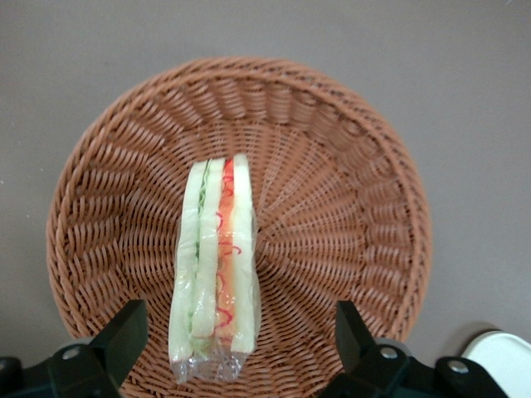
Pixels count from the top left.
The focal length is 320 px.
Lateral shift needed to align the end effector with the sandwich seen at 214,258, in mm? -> Taken left-right from the claw, the sandwich seen at 214,258 is located 20 millimeters to the left.
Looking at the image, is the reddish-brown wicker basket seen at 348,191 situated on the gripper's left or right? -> With respect to the fingers, the reddish-brown wicker basket seen at 348,191 is located on the right.
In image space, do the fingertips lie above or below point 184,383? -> The fingertips appear above point 184,383 in the picture.
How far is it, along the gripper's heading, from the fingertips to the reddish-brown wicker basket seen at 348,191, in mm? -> The gripper's remaining advance to be level with the reddish-brown wicker basket seen at 348,191 is 131 millimeters.
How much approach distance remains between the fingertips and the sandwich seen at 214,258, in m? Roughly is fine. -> Looking down the gripper's axis, the fingertips are behind the sandwich seen at 214,258 by 0.04 meters.
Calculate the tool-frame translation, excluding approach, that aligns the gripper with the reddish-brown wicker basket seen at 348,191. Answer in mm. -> In the end effector's frame, pointing the fingers straight at the reddish-brown wicker basket seen at 348,191 calls for a shift of 85 millimeters to the right and 42 millimeters up.
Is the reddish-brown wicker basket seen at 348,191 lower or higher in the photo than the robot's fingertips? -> In the photo, the reddish-brown wicker basket seen at 348,191 appears higher than the robot's fingertips.
